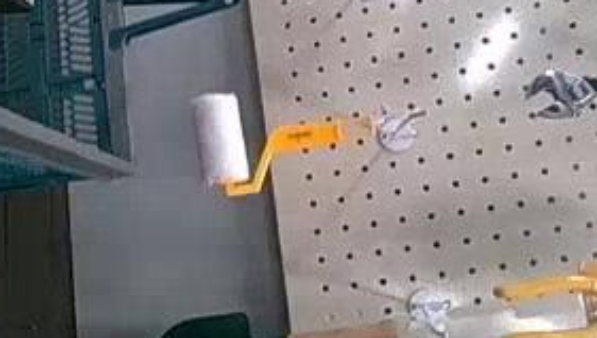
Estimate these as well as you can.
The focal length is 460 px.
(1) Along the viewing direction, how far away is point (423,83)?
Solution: 49.9 centimeters.
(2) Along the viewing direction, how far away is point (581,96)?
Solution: 39.6 centimeters.
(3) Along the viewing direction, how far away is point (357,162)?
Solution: 48.9 centimeters.
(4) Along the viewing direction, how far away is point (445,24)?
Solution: 50.8 centimeters.
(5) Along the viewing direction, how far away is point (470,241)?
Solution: 47.0 centimeters.
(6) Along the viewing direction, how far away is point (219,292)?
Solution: 51.1 centimeters.
